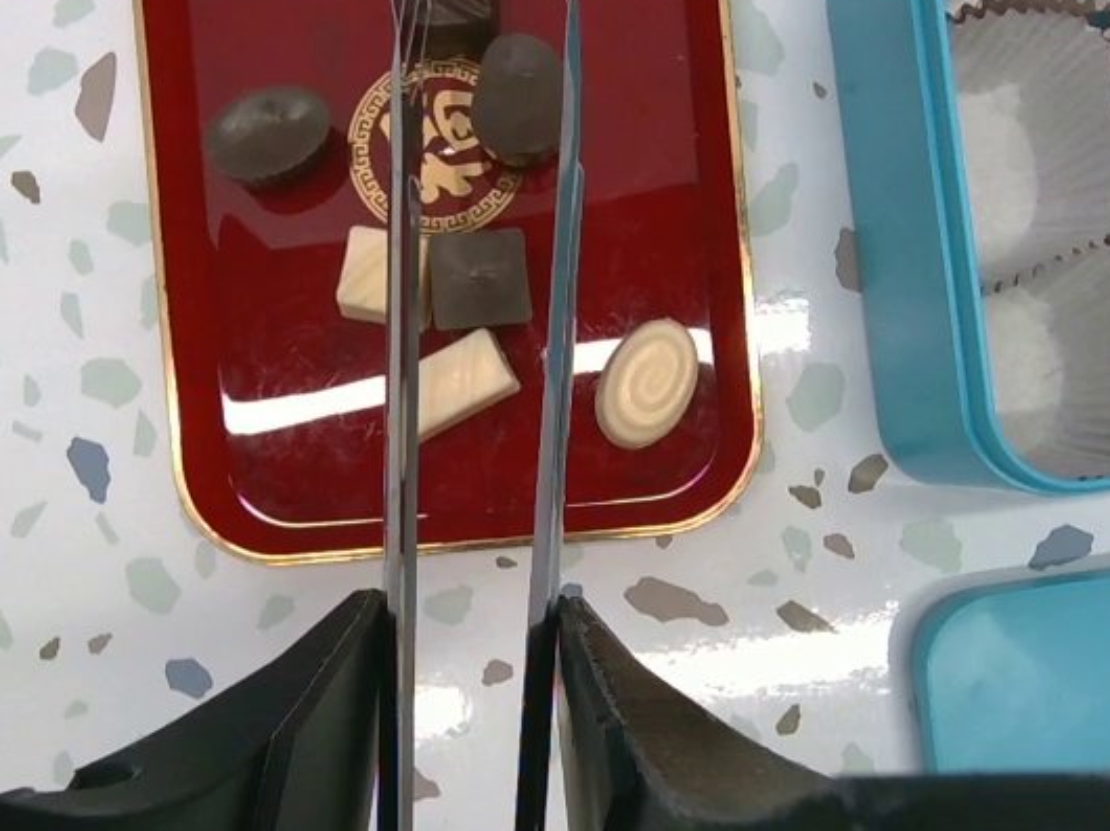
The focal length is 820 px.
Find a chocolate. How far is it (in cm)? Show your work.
Position in the image: (271, 135)
Edge pixels: (209, 157), (328, 117)
Size in the image = √((328 - 209)² + (157 - 117)²) = 126 px
Physical size ≈ 3.6 cm
Depth = focal length × physical size / size in the image = 820 × 3.6 / 126 = 23.4 cm
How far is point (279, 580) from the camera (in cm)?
25.4
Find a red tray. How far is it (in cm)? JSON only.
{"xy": [279, 377], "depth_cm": 25.1}
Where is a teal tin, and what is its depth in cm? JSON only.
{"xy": [945, 438], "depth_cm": 20.2}
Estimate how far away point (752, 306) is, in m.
0.223
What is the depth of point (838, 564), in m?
0.243
